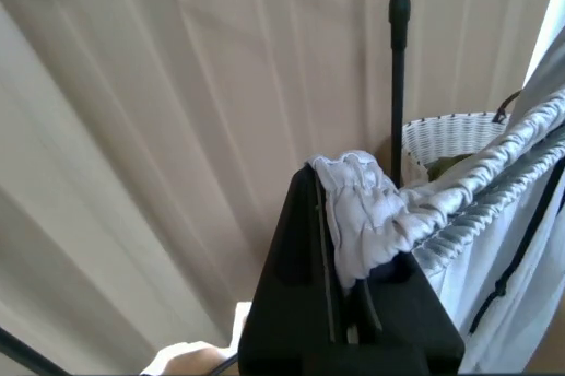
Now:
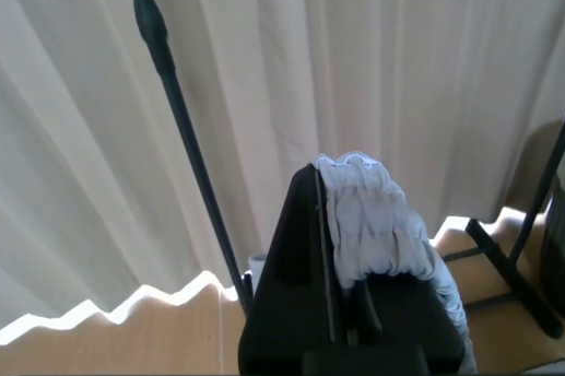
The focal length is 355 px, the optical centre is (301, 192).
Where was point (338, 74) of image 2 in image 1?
[149, 173]
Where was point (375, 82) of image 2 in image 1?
[196, 166]
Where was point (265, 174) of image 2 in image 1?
[109, 290]
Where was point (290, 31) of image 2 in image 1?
[71, 147]
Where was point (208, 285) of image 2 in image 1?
out of view
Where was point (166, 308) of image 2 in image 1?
out of view
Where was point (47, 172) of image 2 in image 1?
out of view
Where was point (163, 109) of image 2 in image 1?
out of view
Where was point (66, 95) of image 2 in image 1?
out of view
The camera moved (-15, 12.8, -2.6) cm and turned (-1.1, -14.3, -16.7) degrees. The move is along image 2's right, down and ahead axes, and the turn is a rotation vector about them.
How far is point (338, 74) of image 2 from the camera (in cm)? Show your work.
Same point in image 1: (149, 173)
Lens distortion: small
Corrected for the turn = (149, 173) rotated by (1.1, 14.3, 16.7) degrees = (256, 140)
Disparity in x = 256 - 338 = -82 px
Pixels from centre = 256 - 301 = -45 px
Depth = (focal length * move right - pixels from centre * move ahead) / disparity = (355 * (-15) - (-45) * (-2.6)) / (-82) = (-5325 - 117) / (-82) = -5442 / (-82) = 66.4 cm
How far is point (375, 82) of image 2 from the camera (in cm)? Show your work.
Same point in image 1: (196, 166)
Lens distortion: small
Corrected for the turn = (196, 166) rotated by (1.1, 14.3, 16.7) degrees = (298, 145)
Disparity in x = 298 - 375 = -77 px
Pixels from centre = 298 - 301 = -3 px
Depth = (focal length * move right - pixels from centre * move ahead) / disparity = (355 * (-15) - (-3) * (-2.6)) / (-77) = (-5325 - 7.8) / (-77) = -5332.8 / (-77) = 69.3 cm
